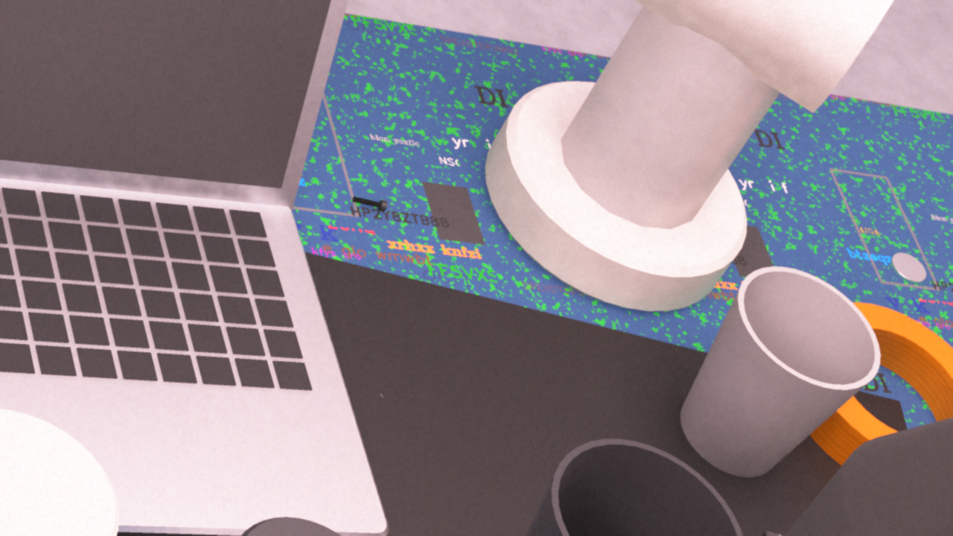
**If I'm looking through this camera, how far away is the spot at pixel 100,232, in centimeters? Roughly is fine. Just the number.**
118

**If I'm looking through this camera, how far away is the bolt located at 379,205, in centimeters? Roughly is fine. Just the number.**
129

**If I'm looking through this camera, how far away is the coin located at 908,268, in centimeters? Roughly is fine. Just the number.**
145

